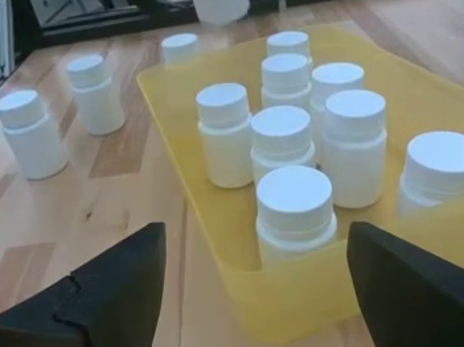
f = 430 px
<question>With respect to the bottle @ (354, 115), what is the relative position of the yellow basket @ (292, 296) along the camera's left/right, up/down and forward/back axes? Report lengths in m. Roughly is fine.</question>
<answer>left: 0.05 metres, down: 0.09 metres, back: 0.06 metres</answer>
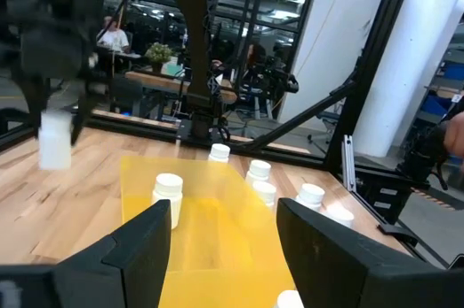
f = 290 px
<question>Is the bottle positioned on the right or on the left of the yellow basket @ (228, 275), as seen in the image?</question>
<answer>left</answer>
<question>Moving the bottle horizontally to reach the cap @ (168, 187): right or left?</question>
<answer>right</answer>
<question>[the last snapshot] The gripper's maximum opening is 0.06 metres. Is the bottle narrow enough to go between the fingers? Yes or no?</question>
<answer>yes</answer>
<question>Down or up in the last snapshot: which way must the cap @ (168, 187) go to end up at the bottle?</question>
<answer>up</answer>
